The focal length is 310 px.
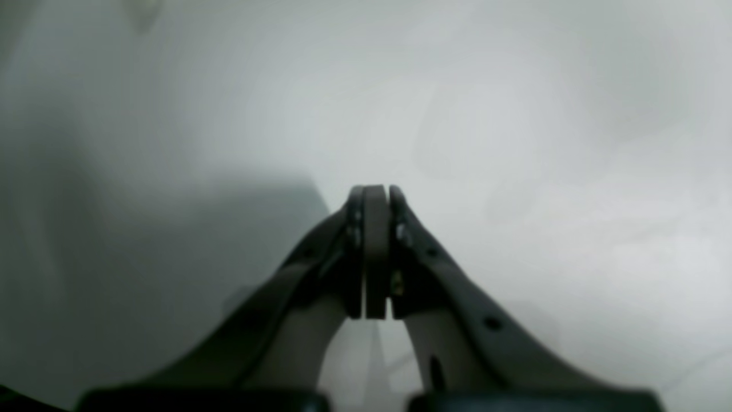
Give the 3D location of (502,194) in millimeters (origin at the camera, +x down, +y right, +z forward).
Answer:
(-6, 57, 136)

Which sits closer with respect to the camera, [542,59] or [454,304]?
[454,304]

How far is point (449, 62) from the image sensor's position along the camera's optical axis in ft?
0.465

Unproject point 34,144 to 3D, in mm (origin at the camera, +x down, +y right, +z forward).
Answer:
(-38, -200, 179)

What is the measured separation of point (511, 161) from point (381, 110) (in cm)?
6.3

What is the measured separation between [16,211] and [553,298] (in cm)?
29.6

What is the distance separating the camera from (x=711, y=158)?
0.405 ft

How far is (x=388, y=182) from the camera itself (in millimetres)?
145

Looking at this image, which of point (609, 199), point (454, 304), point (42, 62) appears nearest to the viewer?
point (454, 304)

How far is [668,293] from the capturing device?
12.6cm

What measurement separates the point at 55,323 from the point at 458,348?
0.233 m

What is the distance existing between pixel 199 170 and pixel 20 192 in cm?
12.2

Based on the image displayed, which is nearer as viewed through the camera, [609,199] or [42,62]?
[609,199]

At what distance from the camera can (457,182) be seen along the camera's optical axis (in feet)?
0.459

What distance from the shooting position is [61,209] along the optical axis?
17.5 cm

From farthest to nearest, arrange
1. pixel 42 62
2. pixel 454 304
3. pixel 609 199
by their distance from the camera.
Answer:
pixel 42 62 > pixel 609 199 > pixel 454 304

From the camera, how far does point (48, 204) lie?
0.581ft

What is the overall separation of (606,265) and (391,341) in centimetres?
9.8

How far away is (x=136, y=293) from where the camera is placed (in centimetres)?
16.6

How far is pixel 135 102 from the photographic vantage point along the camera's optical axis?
0.553 feet

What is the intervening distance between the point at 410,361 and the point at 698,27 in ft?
0.616

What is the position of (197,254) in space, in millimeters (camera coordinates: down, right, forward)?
(23, -90, 160)
